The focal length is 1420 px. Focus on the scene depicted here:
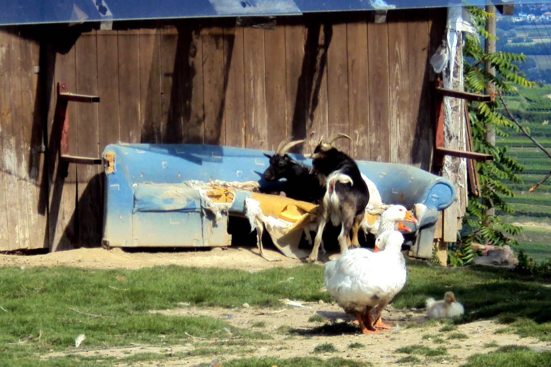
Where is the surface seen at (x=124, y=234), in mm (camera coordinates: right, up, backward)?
(-1832, -618, -17219)

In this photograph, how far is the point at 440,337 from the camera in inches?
390

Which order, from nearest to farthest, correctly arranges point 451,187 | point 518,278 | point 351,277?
point 351,277 < point 518,278 < point 451,187

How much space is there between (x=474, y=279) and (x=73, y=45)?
728 cm

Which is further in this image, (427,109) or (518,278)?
(427,109)

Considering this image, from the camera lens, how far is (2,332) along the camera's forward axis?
10.4m

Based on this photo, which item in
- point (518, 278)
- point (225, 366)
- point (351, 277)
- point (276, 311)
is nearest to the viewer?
point (225, 366)

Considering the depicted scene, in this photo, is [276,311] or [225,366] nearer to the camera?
[225,366]

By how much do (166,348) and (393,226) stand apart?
2867 millimetres

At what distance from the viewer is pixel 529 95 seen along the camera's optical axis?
3072 cm

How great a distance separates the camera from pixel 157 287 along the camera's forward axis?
13.5 meters

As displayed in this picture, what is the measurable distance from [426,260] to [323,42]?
3.75 m

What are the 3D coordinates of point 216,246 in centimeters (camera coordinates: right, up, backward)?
(-75, -80, -1794)

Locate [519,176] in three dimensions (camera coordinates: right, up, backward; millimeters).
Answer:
(5357, 145, -31078)

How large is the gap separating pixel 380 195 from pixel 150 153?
313cm

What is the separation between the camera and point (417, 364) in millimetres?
8406

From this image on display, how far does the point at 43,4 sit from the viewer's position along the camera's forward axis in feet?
39.7

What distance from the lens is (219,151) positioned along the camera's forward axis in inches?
774

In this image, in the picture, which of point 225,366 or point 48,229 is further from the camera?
point 48,229

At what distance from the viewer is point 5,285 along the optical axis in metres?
13.1

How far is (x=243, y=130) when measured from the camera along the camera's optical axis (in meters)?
20.2

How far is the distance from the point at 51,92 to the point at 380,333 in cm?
985

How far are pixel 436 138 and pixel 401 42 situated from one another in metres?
1.45
